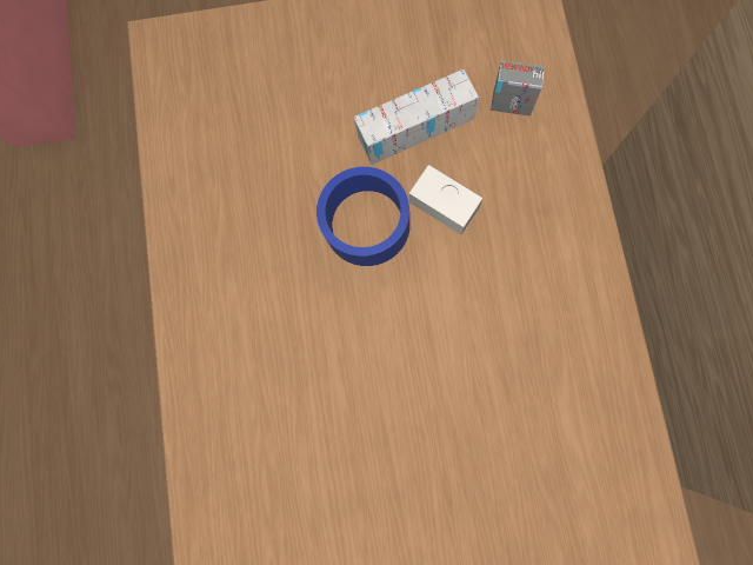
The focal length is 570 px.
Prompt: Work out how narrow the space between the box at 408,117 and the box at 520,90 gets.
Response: 0.8 inches

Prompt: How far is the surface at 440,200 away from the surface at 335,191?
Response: 4.3 inches

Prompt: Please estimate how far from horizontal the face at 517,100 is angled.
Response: 90 degrees

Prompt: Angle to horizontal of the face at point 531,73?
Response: 0 degrees

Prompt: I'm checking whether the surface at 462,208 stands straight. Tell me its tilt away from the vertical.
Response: 90 degrees

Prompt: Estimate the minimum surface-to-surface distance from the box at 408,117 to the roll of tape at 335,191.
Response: 0.8 inches

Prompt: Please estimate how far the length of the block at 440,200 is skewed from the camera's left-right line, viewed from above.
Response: 34 degrees

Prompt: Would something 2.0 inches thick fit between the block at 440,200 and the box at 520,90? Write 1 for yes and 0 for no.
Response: 1

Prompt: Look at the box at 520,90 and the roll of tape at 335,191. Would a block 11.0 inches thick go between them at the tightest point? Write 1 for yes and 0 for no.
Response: 0

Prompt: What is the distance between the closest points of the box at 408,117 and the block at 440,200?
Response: 1.5 inches

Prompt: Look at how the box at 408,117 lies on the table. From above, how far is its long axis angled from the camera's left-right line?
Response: 25 degrees

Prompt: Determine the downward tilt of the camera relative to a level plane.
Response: 79 degrees

